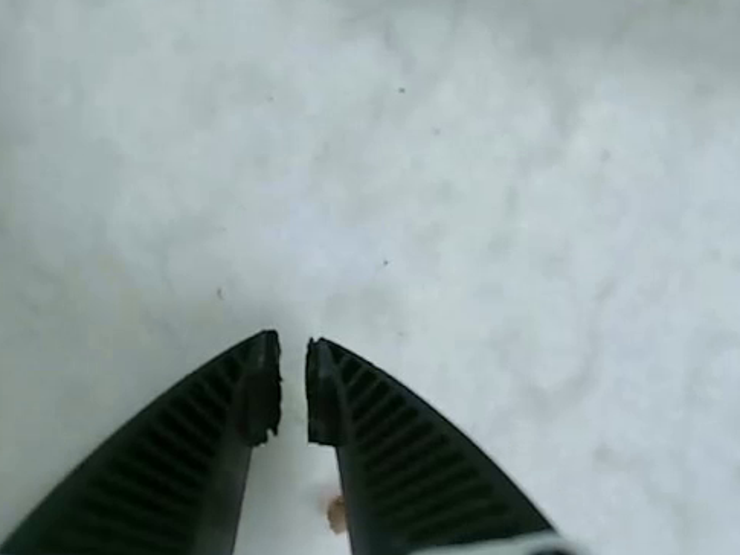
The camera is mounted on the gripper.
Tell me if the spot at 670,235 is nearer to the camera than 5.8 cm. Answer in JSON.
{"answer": false}
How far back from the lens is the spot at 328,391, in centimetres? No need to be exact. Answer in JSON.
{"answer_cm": 11}
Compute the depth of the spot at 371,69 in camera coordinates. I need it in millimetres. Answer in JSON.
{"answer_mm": 137}
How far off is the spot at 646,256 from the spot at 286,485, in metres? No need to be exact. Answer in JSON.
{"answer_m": 0.08}
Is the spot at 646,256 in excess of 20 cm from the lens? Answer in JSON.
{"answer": false}
